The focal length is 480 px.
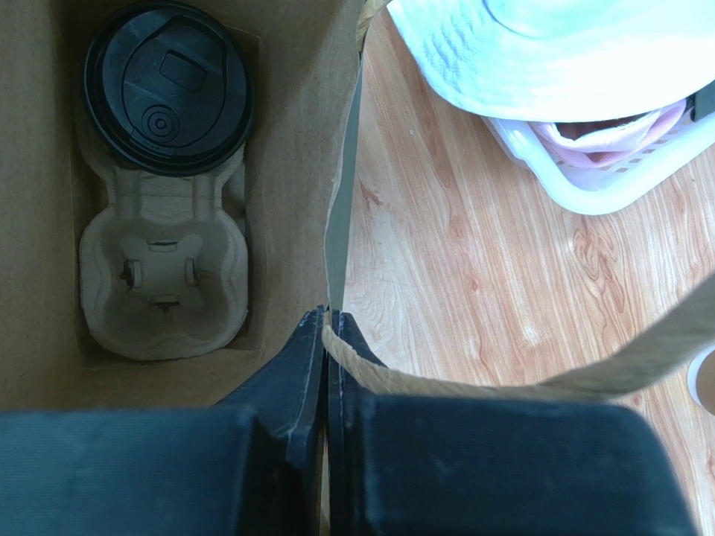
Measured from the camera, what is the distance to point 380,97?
374 mm

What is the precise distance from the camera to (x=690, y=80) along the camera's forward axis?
0.262 meters

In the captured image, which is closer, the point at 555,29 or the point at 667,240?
the point at 555,29

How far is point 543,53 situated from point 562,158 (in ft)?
0.245

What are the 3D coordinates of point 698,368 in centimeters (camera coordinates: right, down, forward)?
(29.5, 8.7, 43.2)

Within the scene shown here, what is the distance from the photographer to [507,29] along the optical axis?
8.78 inches

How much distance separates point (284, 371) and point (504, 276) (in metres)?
0.338

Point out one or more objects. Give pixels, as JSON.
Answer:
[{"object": "takeout coffee", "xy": [166, 89]}, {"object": "grey pulp cup carrier", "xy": [163, 268]}]

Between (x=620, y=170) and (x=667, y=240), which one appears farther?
(x=667, y=240)

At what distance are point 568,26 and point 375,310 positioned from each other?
0.773ft

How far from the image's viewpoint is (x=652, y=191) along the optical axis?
0.419m

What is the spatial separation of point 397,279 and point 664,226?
0.236m

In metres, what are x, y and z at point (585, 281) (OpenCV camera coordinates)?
(0.191, 0.011, 0.416)

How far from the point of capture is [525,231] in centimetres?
40.3

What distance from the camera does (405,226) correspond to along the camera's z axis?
38.7cm

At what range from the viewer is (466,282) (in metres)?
0.399

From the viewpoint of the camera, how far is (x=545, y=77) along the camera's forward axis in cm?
24.4

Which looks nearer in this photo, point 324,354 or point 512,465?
point 512,465
